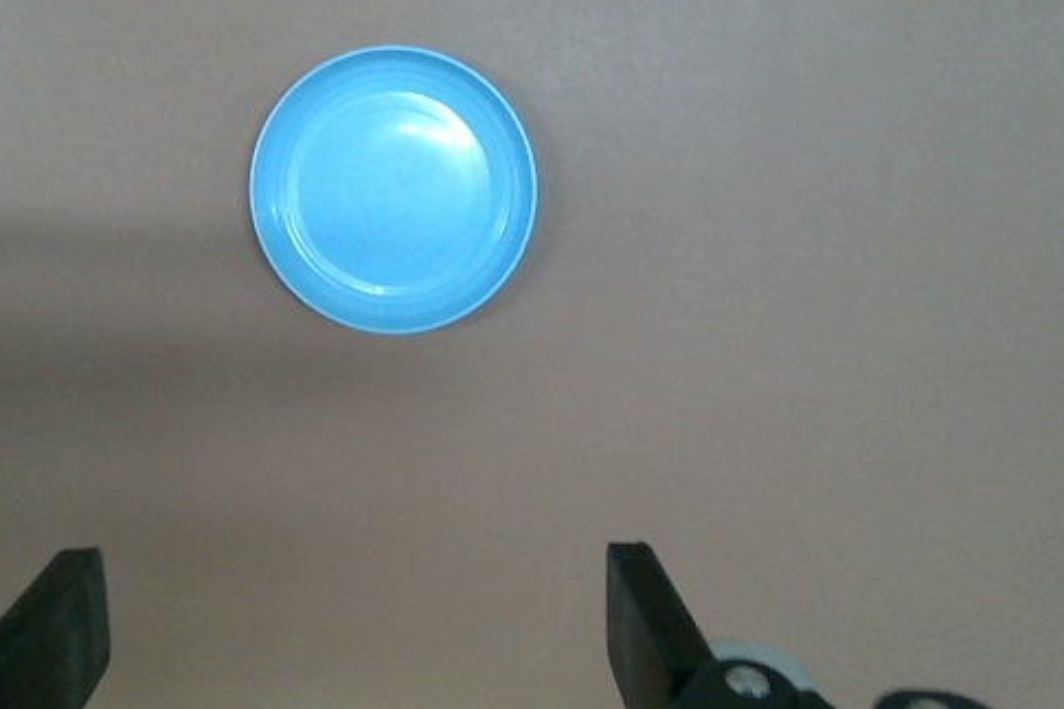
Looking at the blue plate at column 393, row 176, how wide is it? I'd put it at 196 millimetres.
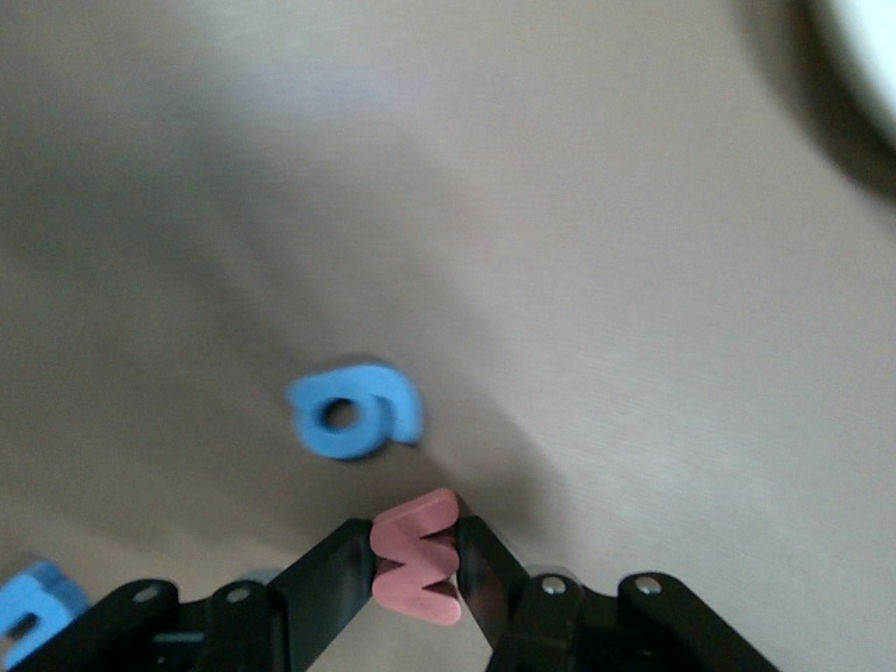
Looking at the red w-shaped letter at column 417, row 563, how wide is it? I'd put it at 20 millimetres.
